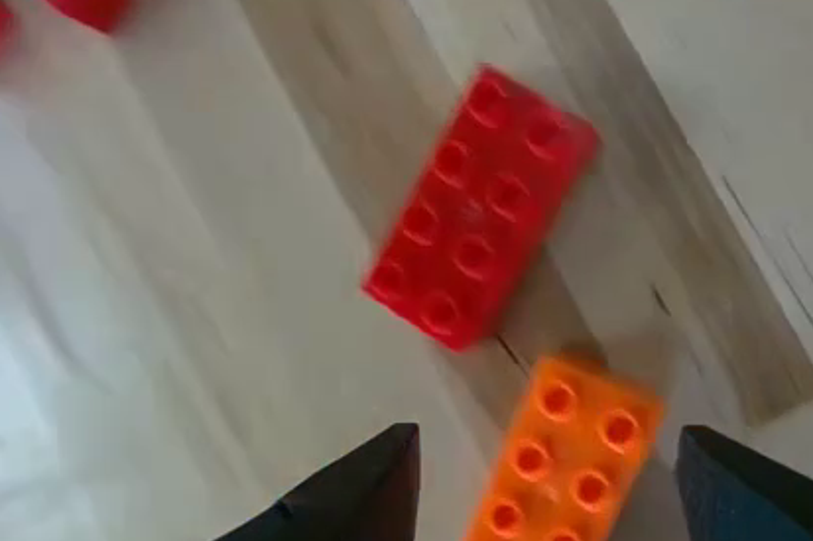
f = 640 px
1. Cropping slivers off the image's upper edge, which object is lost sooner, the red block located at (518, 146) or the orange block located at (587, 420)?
The red block
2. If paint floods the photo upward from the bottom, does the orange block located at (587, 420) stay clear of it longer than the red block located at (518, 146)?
No
